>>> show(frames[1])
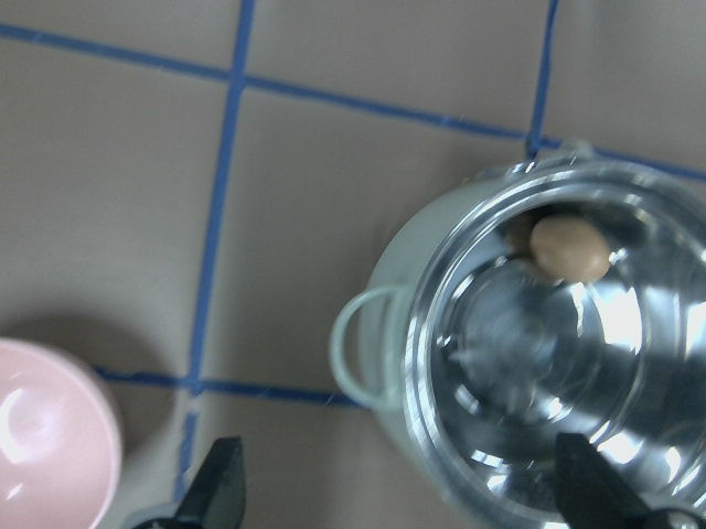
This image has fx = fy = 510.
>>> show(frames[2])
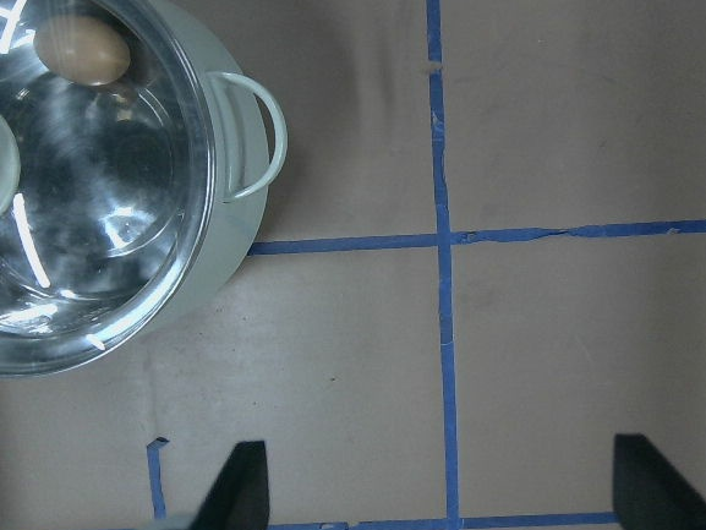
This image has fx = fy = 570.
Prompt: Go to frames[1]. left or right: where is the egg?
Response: right

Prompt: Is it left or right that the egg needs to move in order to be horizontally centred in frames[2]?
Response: right

